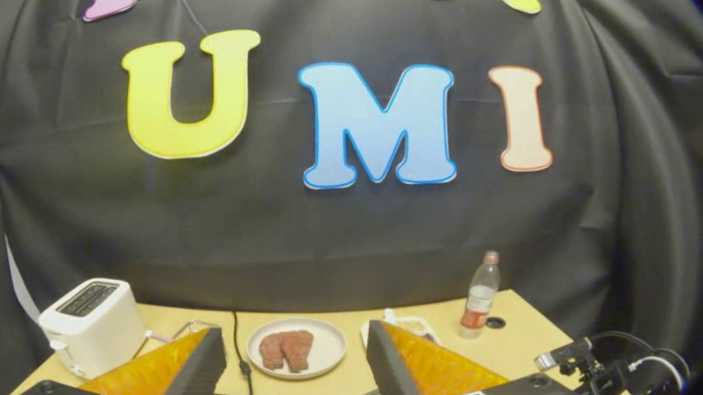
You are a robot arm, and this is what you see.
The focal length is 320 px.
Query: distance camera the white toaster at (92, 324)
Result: 370 millimeters
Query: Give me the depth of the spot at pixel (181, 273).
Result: 692 millimeters
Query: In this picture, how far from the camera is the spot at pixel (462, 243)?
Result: 789 millimeters
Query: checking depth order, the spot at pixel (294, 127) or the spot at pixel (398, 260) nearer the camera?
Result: the spot at pixel (294, 127)
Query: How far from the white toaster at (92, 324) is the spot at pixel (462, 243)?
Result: 865 millimeters
